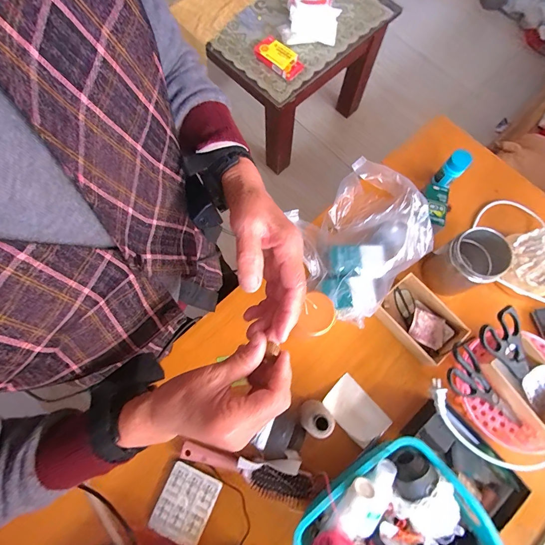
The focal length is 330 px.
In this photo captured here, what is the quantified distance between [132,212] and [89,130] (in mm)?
71

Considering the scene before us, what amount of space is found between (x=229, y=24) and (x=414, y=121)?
101.0cm

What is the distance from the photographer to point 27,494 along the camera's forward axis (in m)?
0.287

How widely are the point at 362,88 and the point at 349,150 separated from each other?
27.5 centimetres

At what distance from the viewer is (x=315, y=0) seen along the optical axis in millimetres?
1141

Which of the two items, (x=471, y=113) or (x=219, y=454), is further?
(x=471, y=113)

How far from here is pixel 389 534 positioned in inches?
19.89

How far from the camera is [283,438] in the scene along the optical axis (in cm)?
50.9

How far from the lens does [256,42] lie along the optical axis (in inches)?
46.73

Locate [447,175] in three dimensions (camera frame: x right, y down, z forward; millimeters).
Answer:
(352, -194, 663)

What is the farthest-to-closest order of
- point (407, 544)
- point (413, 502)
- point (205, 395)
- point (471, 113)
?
point (471, 113), point (407, 544), point (413, 502), point (205, 395)

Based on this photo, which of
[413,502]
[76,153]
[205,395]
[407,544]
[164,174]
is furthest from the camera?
[407,544]

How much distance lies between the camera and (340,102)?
5.643 feet

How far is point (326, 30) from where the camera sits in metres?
1.160

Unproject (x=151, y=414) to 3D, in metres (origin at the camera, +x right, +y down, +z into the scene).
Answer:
(-0.100, 0.118, 0.274)

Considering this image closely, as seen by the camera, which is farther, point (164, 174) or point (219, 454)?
point (219, 454)

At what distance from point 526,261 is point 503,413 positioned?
0.282 m

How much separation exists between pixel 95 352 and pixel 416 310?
52.4cm

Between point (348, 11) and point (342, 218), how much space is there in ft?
3.598

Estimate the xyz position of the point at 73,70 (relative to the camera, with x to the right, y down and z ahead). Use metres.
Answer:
(-0.122, -0.125, 0.203)

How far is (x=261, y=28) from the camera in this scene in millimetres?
1211

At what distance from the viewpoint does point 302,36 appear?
1.174 metres
